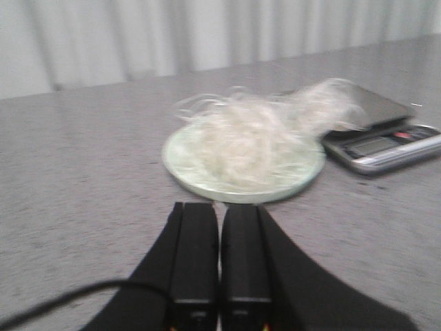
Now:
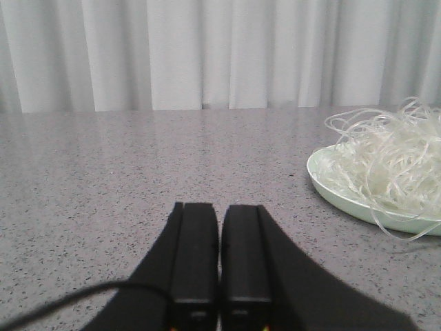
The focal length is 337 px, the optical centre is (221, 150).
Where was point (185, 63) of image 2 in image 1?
[20, 43]
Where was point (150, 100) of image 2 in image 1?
out of view
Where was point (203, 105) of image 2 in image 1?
[56, 85]
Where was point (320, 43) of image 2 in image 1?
[167, 9]
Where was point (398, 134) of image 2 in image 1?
[230, 123]
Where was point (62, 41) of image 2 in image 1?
out of view
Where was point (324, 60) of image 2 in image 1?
[174, 25]
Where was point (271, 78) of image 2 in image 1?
[125, 48]
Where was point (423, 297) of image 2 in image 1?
hidden
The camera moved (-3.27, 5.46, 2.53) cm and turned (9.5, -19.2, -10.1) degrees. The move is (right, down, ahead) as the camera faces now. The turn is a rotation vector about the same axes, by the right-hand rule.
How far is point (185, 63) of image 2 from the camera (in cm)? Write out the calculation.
In image 1: (20, 43)
Lens distortion: small
With the camera's turn undone = (20, 43) rotated by (-9.5, 19.2, 10.1) degrees = (169, 92)
Shift in y = 92 - 63 = 29 px
Pixels from centre = 92 - 150 = -58 px
Depth = (focal length × move down - pixels from centre × move ahead) / shift = (337 × 5.46 - (-58) × 2.53) / 29 = (1840.02 - (-146.74)) / 29 = 1986.76 / 29 = 68.5 cm
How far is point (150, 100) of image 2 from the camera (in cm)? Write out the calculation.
In image 1: out of view, so can't triangulate
Depth ≈ 73.6 cm
